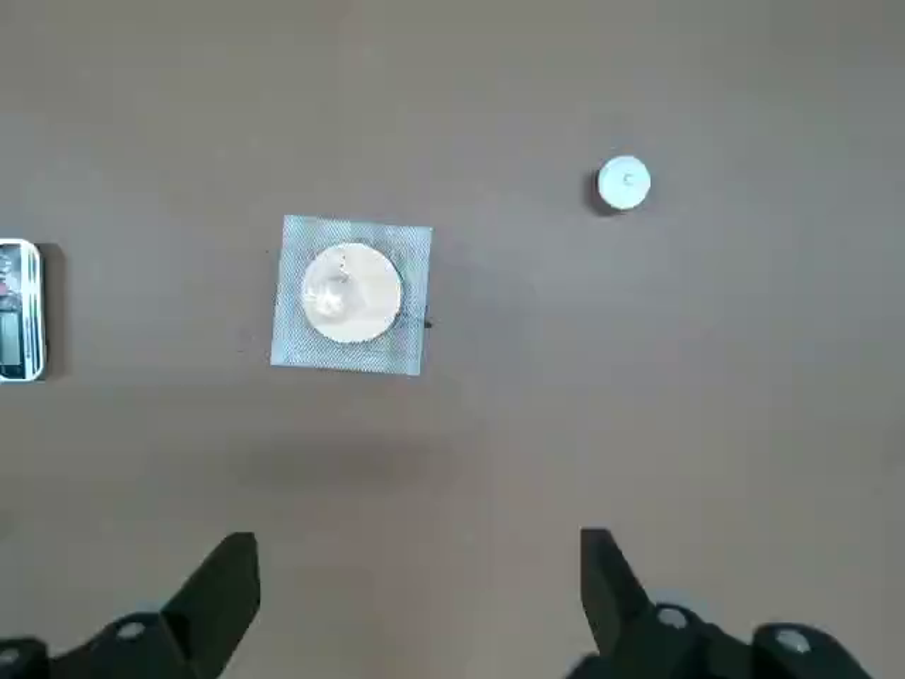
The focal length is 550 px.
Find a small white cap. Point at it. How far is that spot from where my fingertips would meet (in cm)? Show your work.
Where the fingertips would meet: at (424, 533), depth: about 15.6 cm
Small white cap: at (624, 180), depth: about 55.1 cm
Ahead = object depth - fingertip depth = 55.1 - 15.6 = 39.5 cm
Right of the fingertips: about 18.0 cm
Down from the fingertips: about -21.8 cm
Straight-line distance = sqrt(ahead^2 + right^2 + down^2) = sqrt(39.5^2 + 18.0^2 + (-21.8)^2) = 48.6 cm
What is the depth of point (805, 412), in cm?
59.6
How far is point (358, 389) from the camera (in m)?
0.595
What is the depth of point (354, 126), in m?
0.580
